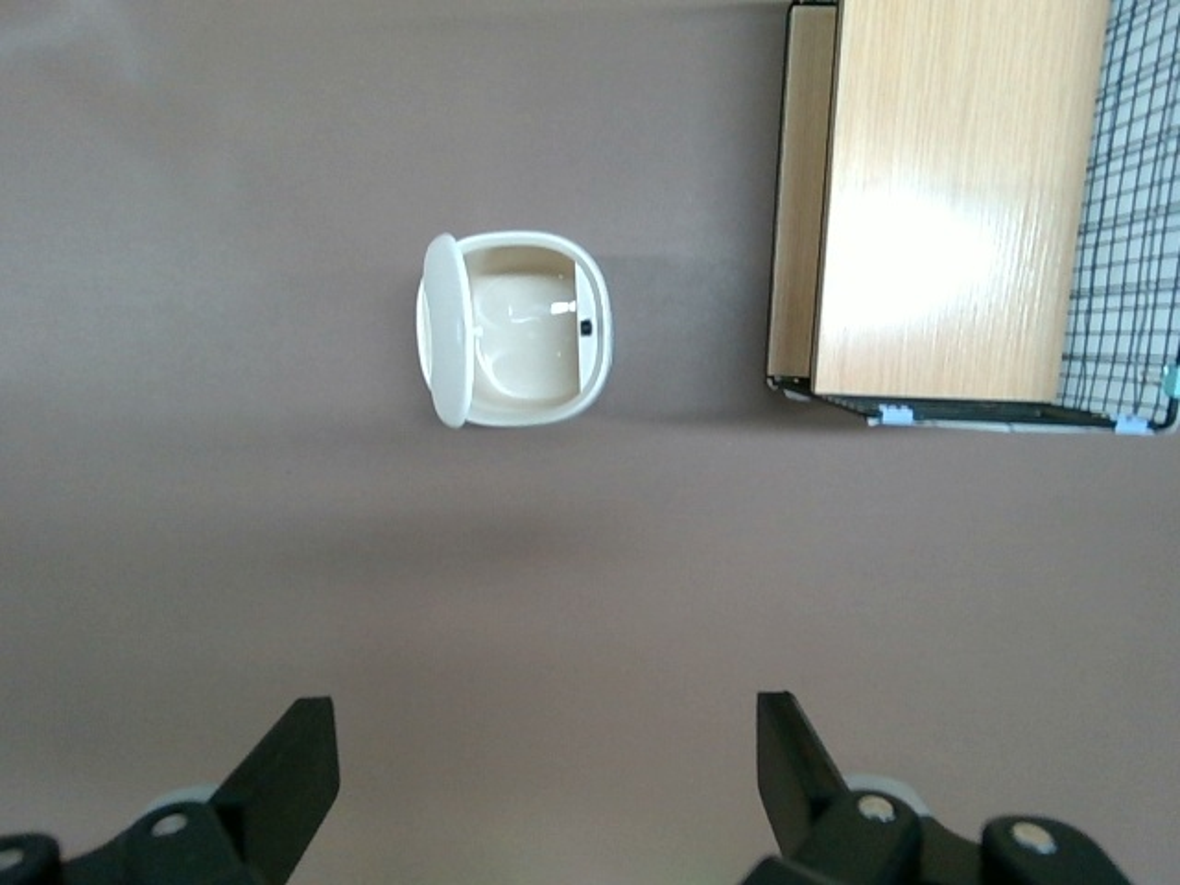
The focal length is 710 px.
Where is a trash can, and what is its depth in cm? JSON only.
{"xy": [520, 329], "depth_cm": 60.6}
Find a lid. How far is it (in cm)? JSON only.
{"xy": [441, 329], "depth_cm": 46.8}
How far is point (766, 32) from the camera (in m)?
0.57
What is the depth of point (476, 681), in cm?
66.3
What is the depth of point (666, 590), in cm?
64.4
